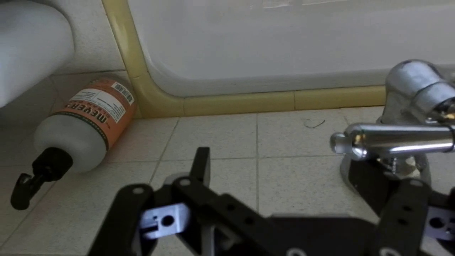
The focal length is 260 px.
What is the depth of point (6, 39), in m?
0.227
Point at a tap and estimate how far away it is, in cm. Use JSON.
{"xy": [411, 132], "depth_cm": 11.9}
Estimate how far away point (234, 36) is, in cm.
42.0
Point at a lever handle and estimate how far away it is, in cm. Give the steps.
Location: (383, 142)
Opposite edges: (392, 124), (392, 156)
Size in the image = 156 - 124 = 32 px
Real size ≈ 1.5 cm
Distance from the camera = focal length × real size / size in the image = 260 × 1.5 / 32 = 12.2 cm
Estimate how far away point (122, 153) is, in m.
0.311
